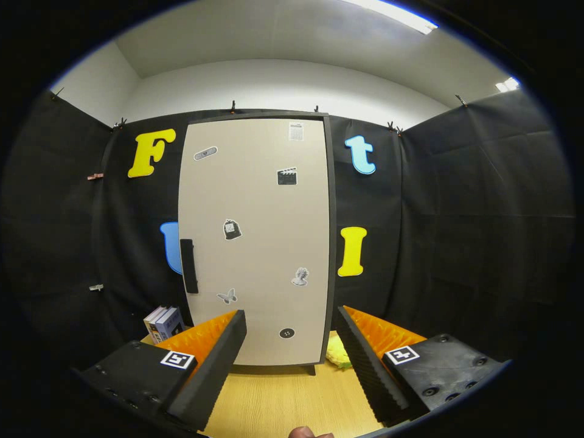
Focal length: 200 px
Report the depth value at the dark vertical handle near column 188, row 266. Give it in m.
around 0.359 metres
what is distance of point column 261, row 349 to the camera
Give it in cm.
around 37.6 centimetres
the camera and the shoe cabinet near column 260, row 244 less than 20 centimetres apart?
no
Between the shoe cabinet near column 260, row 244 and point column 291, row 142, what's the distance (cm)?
around 24.9 centimetres
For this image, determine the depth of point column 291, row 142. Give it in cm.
around 39.0 centimetres
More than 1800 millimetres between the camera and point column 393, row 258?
no
